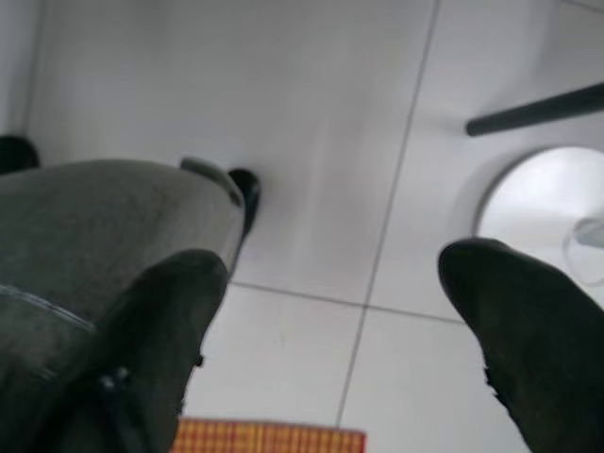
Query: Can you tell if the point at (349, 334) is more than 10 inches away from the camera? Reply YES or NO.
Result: YES.
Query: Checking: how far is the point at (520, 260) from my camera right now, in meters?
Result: 0.078 meters or so.
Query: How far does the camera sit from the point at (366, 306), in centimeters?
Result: It's 63.9 centimeters away.
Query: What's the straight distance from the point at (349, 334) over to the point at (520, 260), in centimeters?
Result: Roughly 60.6 centimeters in a straight line.
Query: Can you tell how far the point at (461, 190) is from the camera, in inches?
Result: Roughly 24.2 inches.
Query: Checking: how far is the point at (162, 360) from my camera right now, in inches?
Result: Maybe 2.5 inches.
